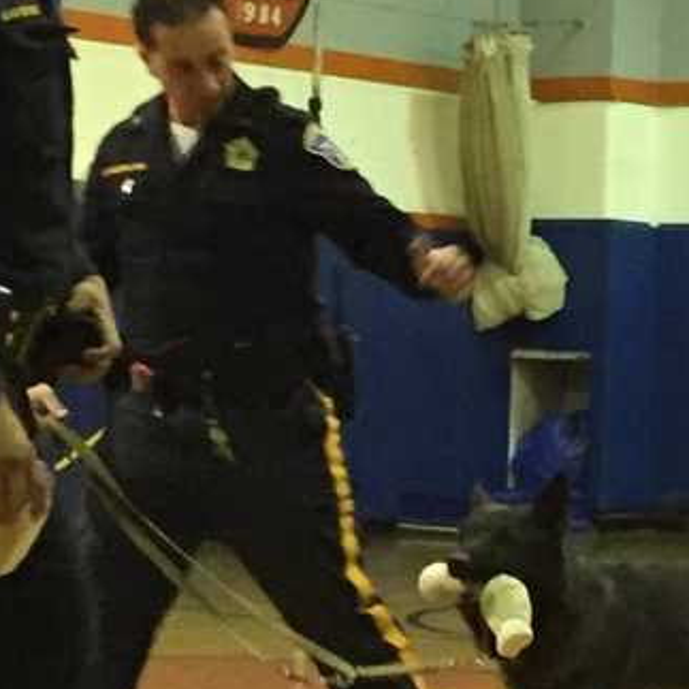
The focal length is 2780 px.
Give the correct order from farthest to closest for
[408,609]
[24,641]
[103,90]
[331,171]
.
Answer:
[103,90] → [408,609] → [331,171] → [24,641]

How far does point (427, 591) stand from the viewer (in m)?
5.25

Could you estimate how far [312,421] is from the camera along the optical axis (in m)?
5.72

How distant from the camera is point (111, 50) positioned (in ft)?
47.2

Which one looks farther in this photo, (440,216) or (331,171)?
(440,216)

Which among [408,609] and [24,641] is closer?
[24,641]

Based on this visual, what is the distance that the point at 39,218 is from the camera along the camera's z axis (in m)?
3.76

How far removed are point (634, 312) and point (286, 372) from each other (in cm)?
1107

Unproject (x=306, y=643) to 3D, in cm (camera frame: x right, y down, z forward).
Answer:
(-8, 60, 559)

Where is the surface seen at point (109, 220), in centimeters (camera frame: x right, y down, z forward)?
(-50, -26, 589)

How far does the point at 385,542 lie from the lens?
1534cm

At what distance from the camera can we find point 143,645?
5728 mm

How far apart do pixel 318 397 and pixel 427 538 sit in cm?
995

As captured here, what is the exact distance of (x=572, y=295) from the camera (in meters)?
16.6

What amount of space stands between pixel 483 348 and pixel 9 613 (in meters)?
12.8

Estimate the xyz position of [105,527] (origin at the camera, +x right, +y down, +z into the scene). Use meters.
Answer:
(-0.49, 0.37, 5.71)

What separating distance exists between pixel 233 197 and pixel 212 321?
258 millimetres

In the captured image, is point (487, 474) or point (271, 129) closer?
point (271, 129)

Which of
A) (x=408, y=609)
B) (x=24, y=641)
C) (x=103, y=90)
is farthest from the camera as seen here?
(x=103, y=90)

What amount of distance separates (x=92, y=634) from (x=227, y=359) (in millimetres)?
1801

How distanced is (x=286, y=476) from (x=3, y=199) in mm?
2034

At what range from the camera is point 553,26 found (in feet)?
55.0

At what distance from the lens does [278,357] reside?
5.72 metres
